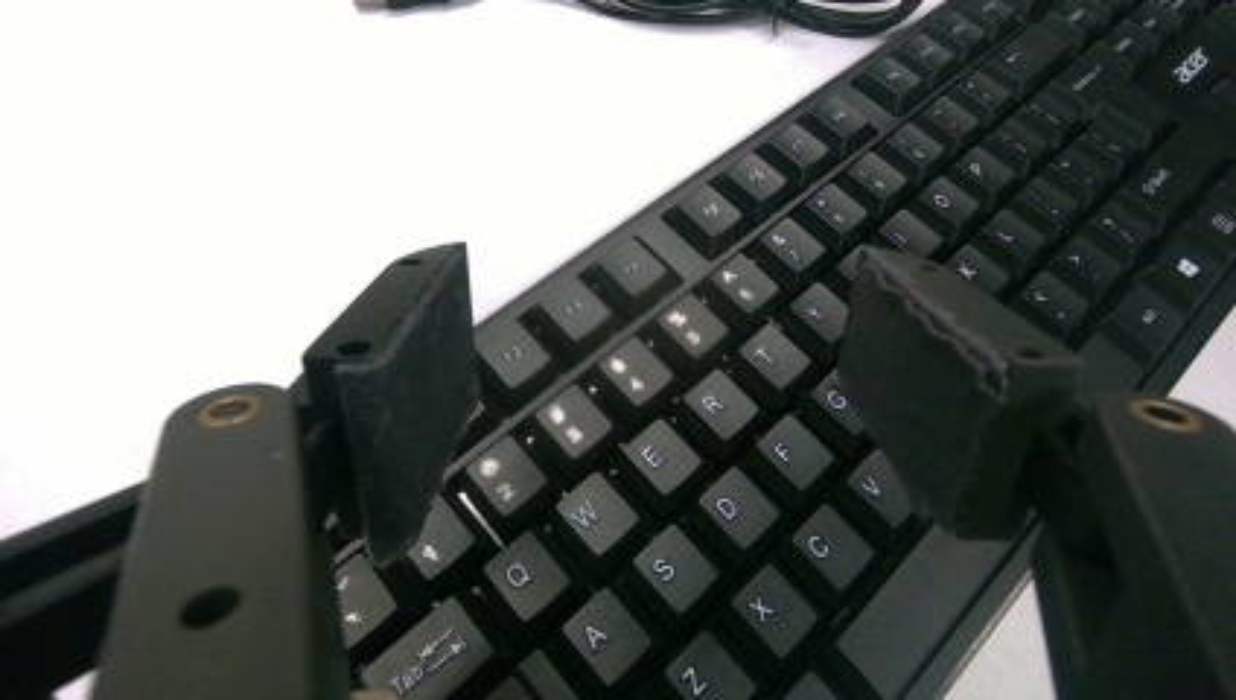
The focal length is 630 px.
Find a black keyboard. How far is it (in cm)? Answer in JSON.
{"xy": [674, 546], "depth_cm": 13.1}
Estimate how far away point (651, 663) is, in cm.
12.3
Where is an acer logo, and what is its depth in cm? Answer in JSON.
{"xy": [1187, 71], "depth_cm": 21.7}
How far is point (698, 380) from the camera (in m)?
0.152
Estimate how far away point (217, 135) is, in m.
0.202
